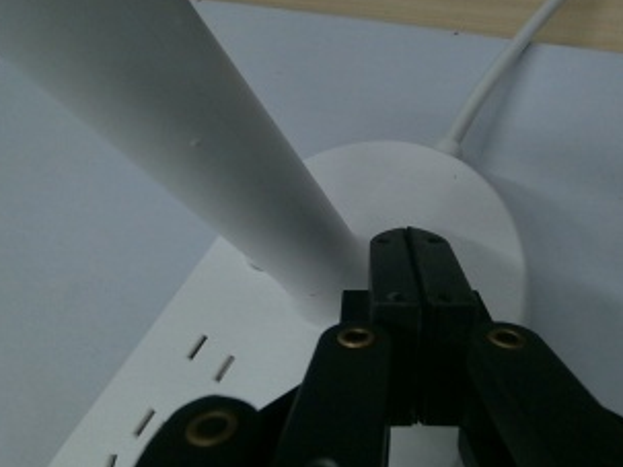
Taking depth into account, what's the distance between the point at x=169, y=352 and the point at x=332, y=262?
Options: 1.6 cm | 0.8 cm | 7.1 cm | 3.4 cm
7.1 cm
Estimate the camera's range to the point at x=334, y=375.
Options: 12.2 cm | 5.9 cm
5.9 cm
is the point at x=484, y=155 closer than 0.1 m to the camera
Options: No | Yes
No
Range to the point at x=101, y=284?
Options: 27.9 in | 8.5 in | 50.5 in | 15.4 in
8.5 in
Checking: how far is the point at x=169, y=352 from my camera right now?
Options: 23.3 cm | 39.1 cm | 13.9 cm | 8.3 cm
13.9 cm
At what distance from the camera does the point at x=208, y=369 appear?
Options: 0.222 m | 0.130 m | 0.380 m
0.130 m
